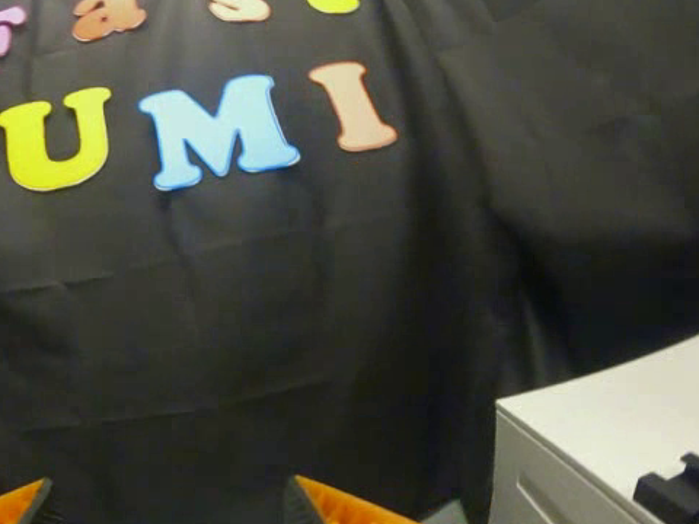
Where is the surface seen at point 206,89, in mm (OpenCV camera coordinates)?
(-325, -497, 1079)

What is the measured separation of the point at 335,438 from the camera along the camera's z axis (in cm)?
103.5

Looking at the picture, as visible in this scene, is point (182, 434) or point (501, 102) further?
point (501, 102)

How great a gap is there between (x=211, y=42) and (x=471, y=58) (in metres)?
0.688

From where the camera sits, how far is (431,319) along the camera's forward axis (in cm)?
114.4

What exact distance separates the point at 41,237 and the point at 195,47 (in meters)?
0.696

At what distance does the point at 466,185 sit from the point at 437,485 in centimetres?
86.2

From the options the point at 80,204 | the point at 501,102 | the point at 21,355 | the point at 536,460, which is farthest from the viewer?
the point at 501,102

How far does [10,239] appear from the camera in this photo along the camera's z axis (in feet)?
2.928

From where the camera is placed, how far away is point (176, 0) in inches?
43.93

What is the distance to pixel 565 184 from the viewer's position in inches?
38.44

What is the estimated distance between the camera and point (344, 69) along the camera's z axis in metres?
1.175

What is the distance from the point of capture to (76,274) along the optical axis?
925mm

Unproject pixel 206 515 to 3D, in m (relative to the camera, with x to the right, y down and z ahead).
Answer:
(-0.284, 0.674, 0.921)

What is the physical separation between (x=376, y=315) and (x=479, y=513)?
26.92 inches

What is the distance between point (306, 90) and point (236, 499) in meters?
1.142

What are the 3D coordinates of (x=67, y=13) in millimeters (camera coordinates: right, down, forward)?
(-736, -867, 1042)

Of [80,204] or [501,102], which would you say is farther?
[501,102]

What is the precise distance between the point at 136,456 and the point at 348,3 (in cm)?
149.9

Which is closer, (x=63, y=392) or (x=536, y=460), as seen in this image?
(x=536, y=460)

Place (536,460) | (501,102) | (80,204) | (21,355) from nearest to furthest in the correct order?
1. (536,460)
2. (21,355)
3. (80,204)
4. (501,102)

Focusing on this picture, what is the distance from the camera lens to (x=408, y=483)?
43.16 inches

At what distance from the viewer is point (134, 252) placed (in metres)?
0.968
